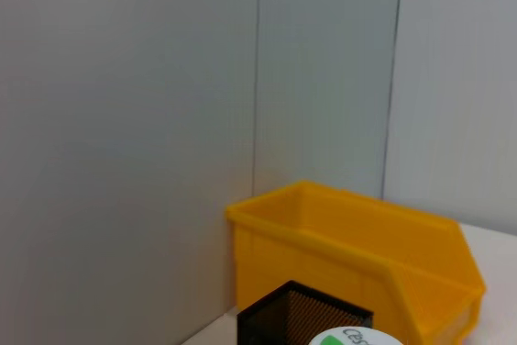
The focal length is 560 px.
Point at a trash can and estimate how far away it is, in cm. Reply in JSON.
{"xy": [361, 272], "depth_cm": 47.6}
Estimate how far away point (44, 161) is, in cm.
40.4
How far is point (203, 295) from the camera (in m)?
0.578
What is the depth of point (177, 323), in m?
0.550
